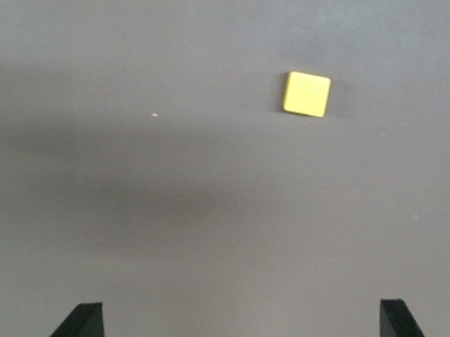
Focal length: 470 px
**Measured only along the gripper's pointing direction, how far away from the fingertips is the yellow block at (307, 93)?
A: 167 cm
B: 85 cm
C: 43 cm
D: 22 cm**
C: 43 cm

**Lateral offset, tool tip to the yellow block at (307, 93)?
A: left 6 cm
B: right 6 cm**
B: right 6 cm

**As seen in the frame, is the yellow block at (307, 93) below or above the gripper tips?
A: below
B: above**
B: above

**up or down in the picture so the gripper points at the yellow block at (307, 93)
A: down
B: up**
B: up

